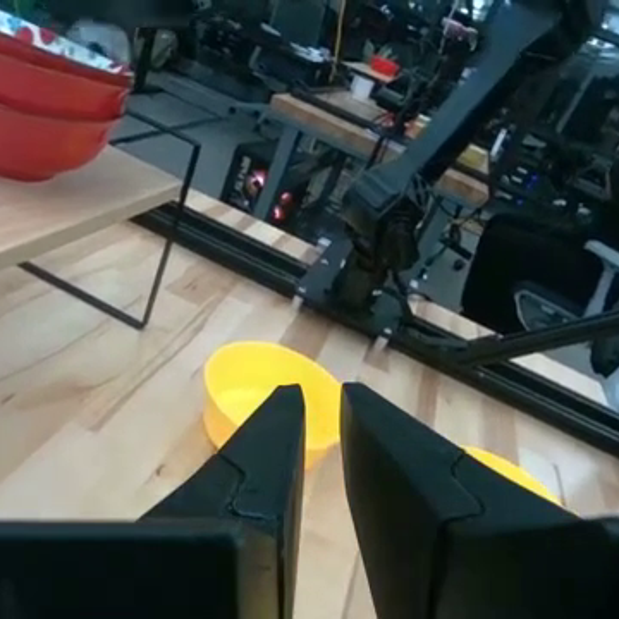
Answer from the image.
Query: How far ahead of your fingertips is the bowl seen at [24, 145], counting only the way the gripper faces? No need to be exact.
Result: Approximately 225 millimetres.
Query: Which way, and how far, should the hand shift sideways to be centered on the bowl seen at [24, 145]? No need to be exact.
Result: About 150 millimetres to the left, I think.
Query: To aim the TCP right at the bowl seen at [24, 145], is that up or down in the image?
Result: Head up to aim at the bowl seen at [24, 145].
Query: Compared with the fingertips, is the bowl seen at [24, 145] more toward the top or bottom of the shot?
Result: The bowl seen at [24, 145] is nearer the top of the shot than the fingertips.
